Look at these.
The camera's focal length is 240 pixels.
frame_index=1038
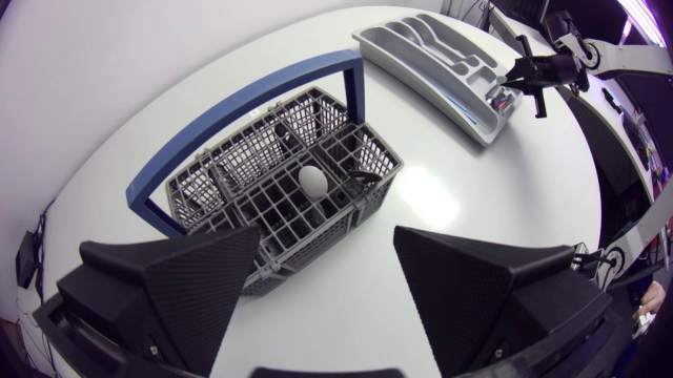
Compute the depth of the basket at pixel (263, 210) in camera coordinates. Roughly 22.0 centimeters
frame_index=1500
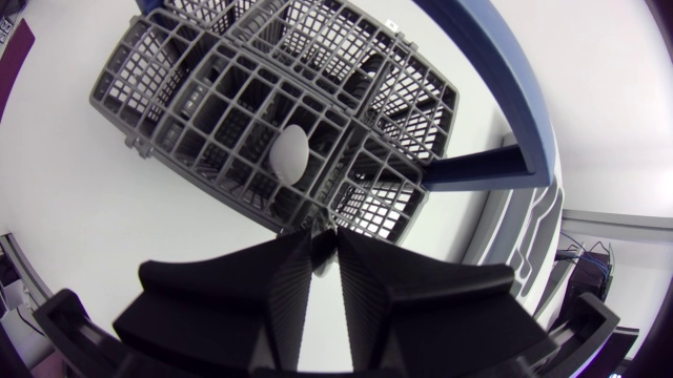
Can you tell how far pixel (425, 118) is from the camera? Roughly 14.6 centimeters
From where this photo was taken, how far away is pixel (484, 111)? Roughly 32.8 centimeters
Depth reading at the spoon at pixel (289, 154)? Roughly 9.6 centimeters
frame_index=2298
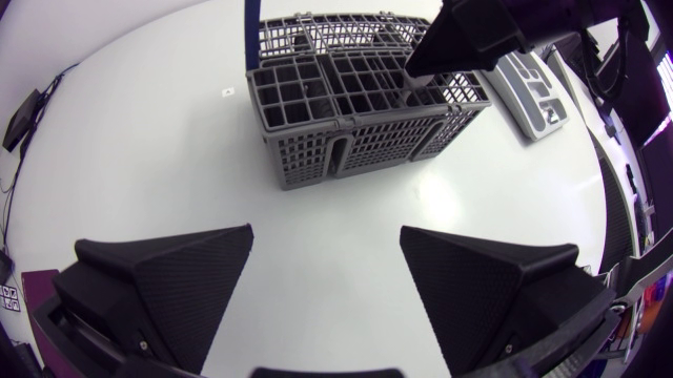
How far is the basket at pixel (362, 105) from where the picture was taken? Roughly 17.6 centimeters
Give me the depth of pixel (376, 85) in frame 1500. Roughly 13.8 centimeters
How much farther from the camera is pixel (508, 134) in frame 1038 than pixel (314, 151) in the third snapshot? 19.3 centimeters
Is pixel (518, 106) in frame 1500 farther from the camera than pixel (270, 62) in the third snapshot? No
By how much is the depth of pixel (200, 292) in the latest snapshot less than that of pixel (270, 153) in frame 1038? 17.5 centimeters
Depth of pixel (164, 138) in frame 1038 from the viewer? Roughly 41.5 centimeters
